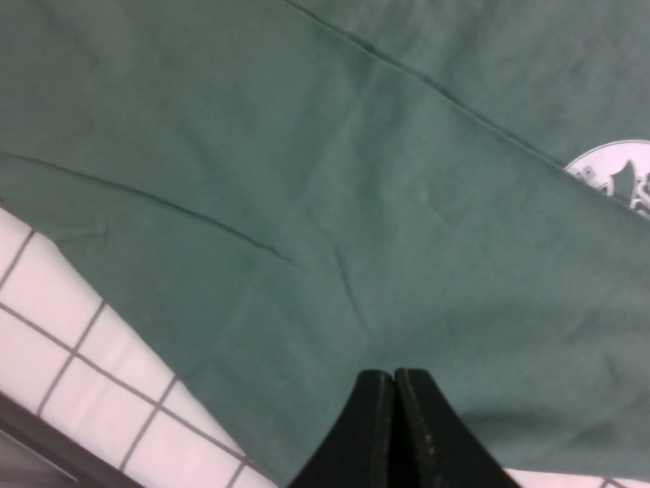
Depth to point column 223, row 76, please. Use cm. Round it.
30 cm from the camera.

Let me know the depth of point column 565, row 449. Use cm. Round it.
Somewhere near 27 cm.

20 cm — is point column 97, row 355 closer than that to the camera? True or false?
false

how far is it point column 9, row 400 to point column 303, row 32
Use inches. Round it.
Somewhere around 9 in.

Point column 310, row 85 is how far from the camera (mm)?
It's 289 mm away.

